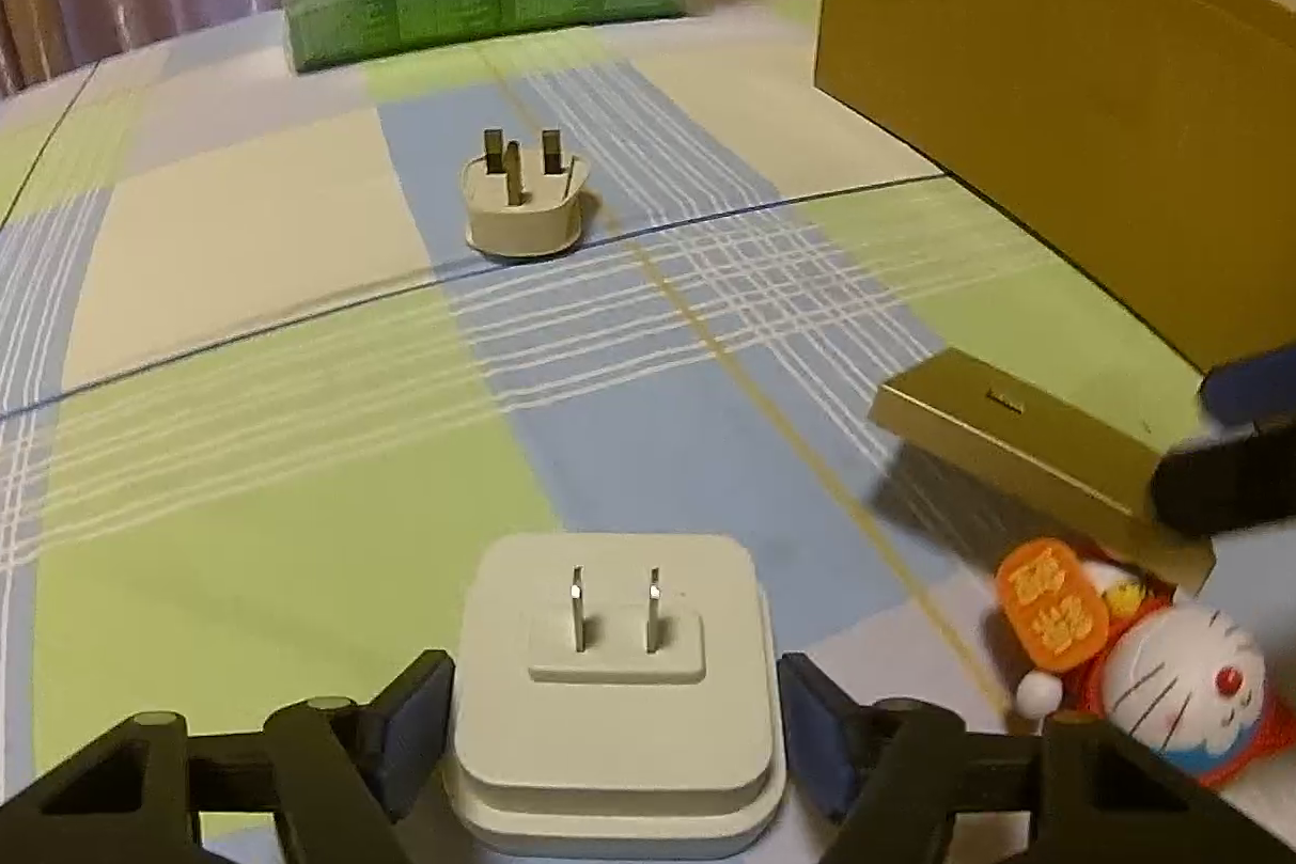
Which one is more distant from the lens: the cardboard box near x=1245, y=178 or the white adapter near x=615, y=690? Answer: Between the cardboard box near x=1245, y=178 and the white adapter near x=615, y=690, the greater distance from the camera belongs to the cardboard box.
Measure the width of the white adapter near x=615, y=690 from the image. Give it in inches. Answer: The white adapter near x=615, y=690 has a width of 2.2 inches.
